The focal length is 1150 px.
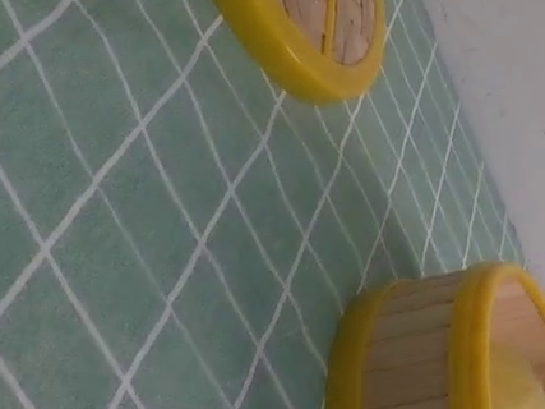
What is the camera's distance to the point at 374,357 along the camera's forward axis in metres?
0.466

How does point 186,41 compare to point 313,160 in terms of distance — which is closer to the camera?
point 186,41

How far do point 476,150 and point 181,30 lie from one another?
0.398 metres

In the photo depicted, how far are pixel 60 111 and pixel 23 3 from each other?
1.32 inches

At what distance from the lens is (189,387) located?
1.238ft

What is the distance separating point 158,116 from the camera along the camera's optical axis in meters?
0.410

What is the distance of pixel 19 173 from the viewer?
0.320 m

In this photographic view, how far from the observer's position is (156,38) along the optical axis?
16.61 inches

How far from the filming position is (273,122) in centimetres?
50.9

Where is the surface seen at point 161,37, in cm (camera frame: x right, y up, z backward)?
(-4.1, 6.1, -42.7)

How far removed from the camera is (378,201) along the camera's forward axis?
61.7 cm

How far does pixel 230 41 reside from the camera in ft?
1.593

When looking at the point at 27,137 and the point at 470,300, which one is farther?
the point at 470,300

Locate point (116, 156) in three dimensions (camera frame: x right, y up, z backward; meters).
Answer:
(-0.050, 0.015, -0.373)

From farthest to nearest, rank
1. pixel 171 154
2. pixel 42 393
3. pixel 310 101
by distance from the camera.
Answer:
pixel 310 101 > pixel 171 154 > pixel 42 393

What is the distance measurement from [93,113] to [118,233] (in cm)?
3.9

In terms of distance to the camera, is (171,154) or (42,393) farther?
(171,154)

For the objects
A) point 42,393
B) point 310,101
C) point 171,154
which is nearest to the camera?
point 42,393

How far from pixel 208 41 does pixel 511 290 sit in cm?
18.2

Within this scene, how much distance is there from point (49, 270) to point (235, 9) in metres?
0.178

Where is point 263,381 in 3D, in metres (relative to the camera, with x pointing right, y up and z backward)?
(-0.003, -0.067, -0.433)

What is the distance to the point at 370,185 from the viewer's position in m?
0.609

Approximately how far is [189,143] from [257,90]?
0.081 metres
